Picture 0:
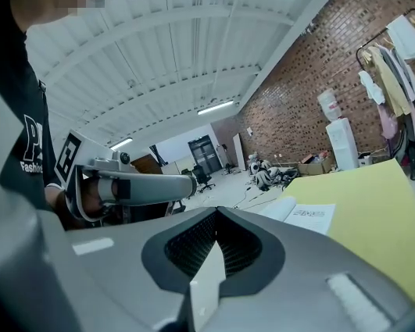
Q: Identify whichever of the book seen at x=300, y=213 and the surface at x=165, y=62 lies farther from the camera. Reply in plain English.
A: The surface at x=165, y=62 is further.
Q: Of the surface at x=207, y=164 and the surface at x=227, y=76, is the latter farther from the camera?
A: No.
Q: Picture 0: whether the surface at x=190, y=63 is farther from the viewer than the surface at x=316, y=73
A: Yes.
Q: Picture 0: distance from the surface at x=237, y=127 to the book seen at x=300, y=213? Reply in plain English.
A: Straight line: 17.2 ft.
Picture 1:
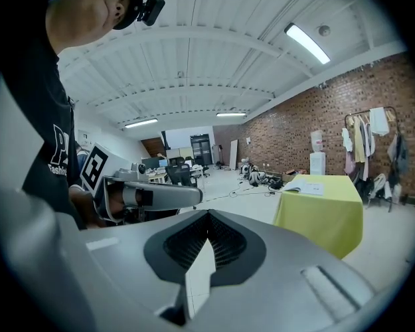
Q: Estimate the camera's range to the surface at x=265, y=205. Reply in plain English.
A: Estimated at 5.7 ft.
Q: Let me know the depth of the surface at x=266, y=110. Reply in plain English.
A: Close to 10.0 ft.
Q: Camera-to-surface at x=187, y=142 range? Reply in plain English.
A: The surface at x=187, y=142 sits about 20.8 ft away.
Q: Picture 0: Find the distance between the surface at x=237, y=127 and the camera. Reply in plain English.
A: About 16.8 ft.
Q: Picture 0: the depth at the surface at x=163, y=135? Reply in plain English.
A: I'd estimate 13.3 ft.
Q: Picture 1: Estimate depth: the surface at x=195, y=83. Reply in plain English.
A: 6.7 ft, roughly.
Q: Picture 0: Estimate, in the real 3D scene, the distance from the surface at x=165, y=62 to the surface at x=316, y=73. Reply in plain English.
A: Roughly 8.6 ft.
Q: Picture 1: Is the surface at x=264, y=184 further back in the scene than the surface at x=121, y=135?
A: No.
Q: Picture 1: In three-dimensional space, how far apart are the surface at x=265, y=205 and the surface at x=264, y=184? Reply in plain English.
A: Approximately 3.8 ft.
